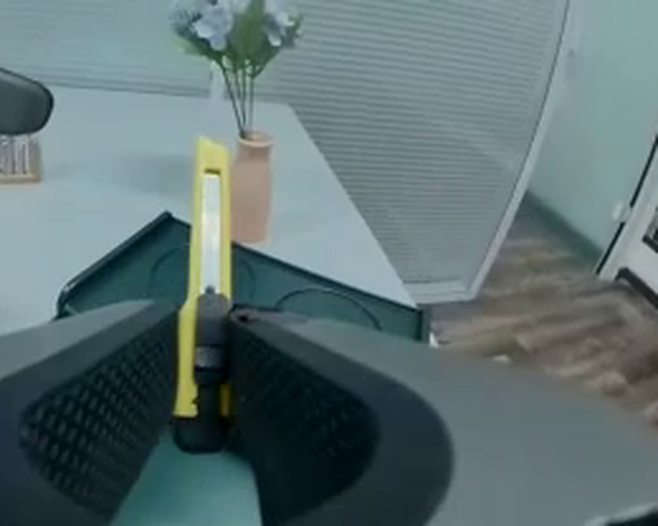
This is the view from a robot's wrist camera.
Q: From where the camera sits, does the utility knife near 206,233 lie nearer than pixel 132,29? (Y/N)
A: Y
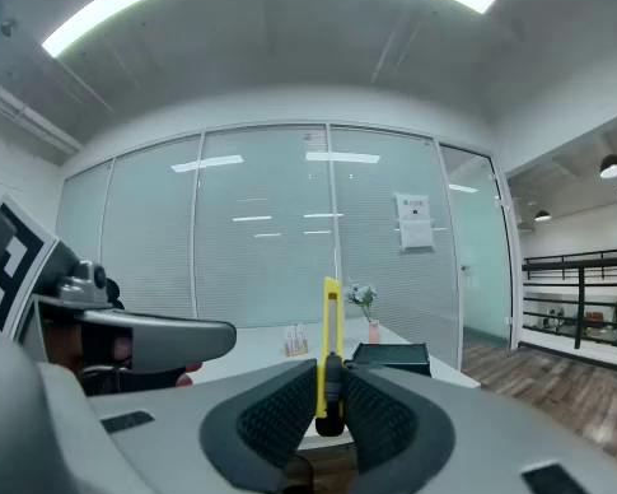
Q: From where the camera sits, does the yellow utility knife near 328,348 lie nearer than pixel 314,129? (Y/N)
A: Y
